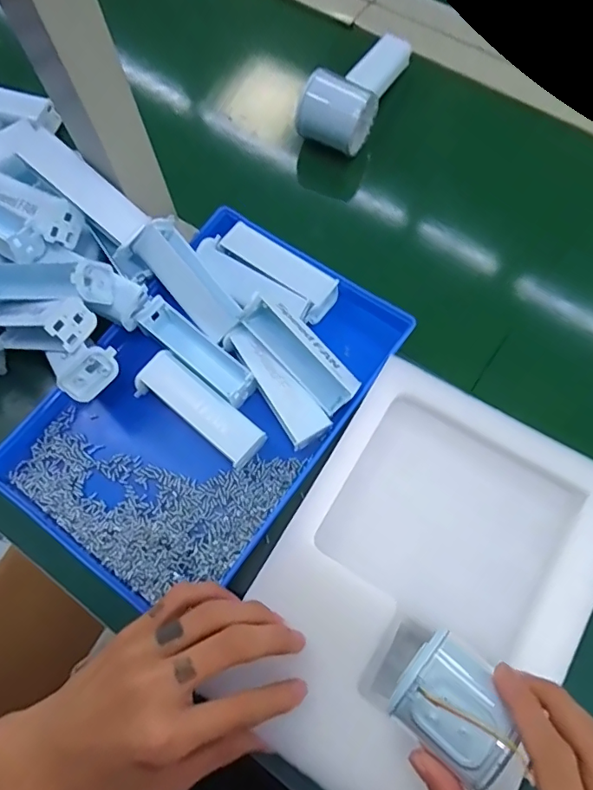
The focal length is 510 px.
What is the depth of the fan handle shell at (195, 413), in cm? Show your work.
Edge pixels: (144, 366), (252, 457)
Physical span ≈ 10.5 cm
Span in the image = sqrt((252 - 144)^2 + (457 - 366)^2) = 141 px
Depth = focal length * physical span / span in the image = 510 * 10.5 / 141 = 38.0 cm
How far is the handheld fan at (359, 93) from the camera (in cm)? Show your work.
Edge pixels: (389, 34), (326, 146)
Physical span ≈ 11.9 cm
Span in the image = sqrt((389 - 326)^2 + (146 - 34)^2) = 129 px
Depth = focal length * physical span / span in the image = 510 * 11.9 / 129 = 47.0 cm
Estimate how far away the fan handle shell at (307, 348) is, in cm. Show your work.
Edge pixels: (251, 300), (347, 403)
Physical span ≈ 10.2 cm
Span in the image = sqrt((347 - 251)^2 + (403 - 300)^2) = 141 px
Depth = focal length * physical span / span in the image = 510 * 10.2 / 141 = 36.9 cm
